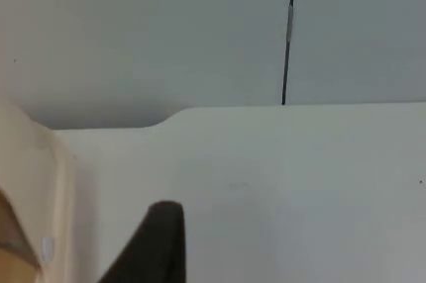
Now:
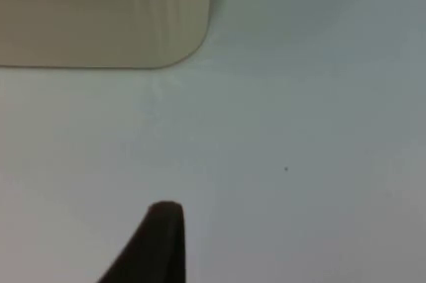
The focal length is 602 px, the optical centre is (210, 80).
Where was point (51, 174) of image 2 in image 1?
out of view
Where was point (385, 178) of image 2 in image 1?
out of view
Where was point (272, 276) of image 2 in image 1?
out of view
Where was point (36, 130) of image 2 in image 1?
out of view
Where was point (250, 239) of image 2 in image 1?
out of view
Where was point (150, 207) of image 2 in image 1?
on the gripper
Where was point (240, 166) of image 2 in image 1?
out of view
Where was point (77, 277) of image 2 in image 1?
out of view
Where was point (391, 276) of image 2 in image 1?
out of view
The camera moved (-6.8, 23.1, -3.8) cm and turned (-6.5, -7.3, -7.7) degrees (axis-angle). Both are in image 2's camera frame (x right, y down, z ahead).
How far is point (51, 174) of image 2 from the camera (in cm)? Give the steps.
In image 1: out of view, so can't triangulate
Depth by eye ≈ 44.4 cm
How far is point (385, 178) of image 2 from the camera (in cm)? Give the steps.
In image 1: out of view, so can't triangulate
Depth by eye ≈ 43.3 cm
